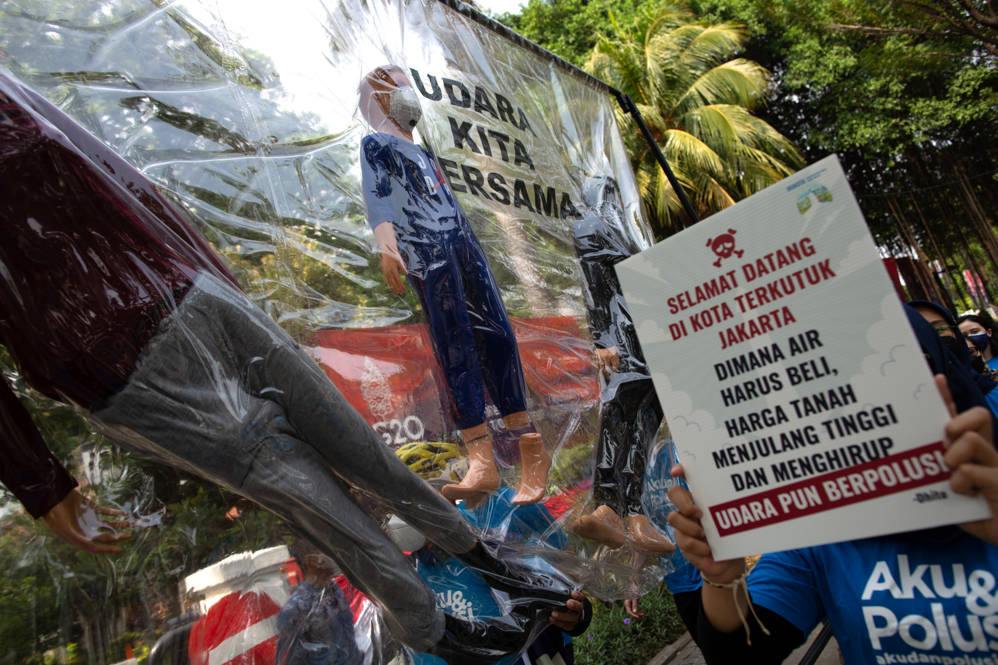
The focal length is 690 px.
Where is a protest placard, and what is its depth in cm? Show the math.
Pixel: (793, 374)
Endpoints: (724, 210), (859, 536)
Apparent span = sqrt((859 - 724)^2 + (536 - 210)^2) = 353 px
Physical span: about 64.0 cm
Distance from the camera = focal length * physical span / apparent span = 690 * 64.0 / 353 = 125.1 cm
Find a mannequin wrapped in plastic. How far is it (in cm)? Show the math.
Pixel: (446, 286)
Endpoints: (371, 71), (521, 504)
Apparent span = sqrt((521 - 371)^2 + (504 - 71)^2) = 458 px
Physical span: about 136.6 cm
Distance from the camera = focal length * physical span / apparent span = 690 * 136.6 / 458 = 205.8 cm
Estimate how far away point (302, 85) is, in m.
2.163
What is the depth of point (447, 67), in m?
2.441
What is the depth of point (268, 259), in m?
1.926
